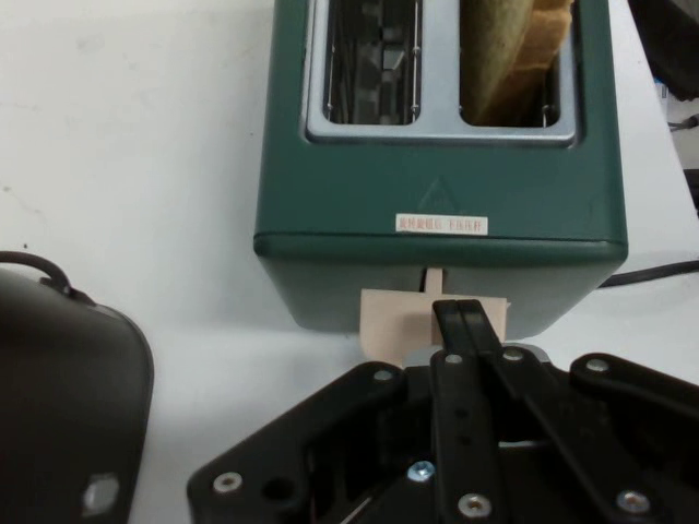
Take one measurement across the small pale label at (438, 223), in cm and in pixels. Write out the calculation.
Physical size ≈ 3.0 cm
Opposite edges: (395, 222), (487, 226)
Size in pixels = √((487 - 395)² + (226 - 222)²) = 92 px
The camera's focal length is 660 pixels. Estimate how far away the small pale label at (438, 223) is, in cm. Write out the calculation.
Depth = focal length × physical size / size in pixels = 660 × 3.0 / 92 = 21.5 cm
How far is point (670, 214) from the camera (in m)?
0.376
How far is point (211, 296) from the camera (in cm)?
37.4
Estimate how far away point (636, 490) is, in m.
0.094
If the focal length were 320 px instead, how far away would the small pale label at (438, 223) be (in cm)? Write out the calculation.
Depth = focal length × physical size / size in pixels = 320 × 3.0 / 92 = 10.4 cm
